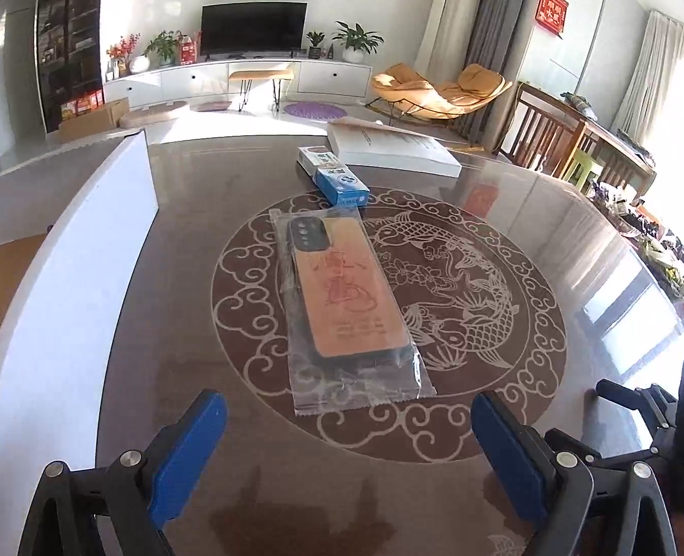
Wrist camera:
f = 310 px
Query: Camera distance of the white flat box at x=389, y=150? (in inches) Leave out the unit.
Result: 17.9
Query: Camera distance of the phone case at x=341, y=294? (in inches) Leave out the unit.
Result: 9.9
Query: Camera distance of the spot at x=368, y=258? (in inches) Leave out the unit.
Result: 11.2
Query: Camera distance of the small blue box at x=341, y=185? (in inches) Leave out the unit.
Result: 13.7
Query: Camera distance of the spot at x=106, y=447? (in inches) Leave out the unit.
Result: 5.6
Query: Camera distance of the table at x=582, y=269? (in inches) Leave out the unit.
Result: 14.8
